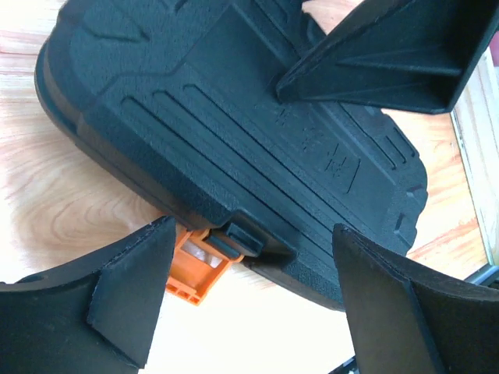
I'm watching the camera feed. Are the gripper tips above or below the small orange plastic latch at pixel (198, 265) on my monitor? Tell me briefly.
In the picture, the gripper tips are above the small orange plastic latch at pixel (198, 265).
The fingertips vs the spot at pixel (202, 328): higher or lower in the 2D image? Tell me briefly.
The fingertips are higher in the 2D image.
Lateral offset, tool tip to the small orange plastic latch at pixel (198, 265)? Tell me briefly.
Roughly 1.2 inches left.
